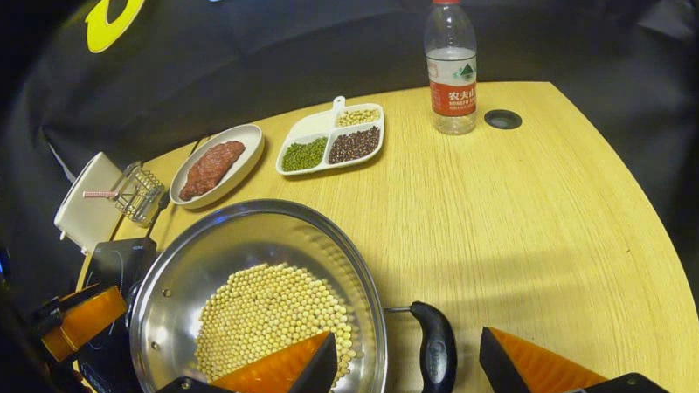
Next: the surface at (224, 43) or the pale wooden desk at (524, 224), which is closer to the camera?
The pale wooden desk at (524, 224).

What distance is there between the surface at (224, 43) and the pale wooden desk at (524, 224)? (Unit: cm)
Roughly 59 cm.

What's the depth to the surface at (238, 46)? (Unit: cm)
Roughly 43 cm.

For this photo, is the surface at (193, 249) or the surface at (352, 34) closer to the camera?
The surface at (193, 249).

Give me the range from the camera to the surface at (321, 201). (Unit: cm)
Roughly 34 cm.

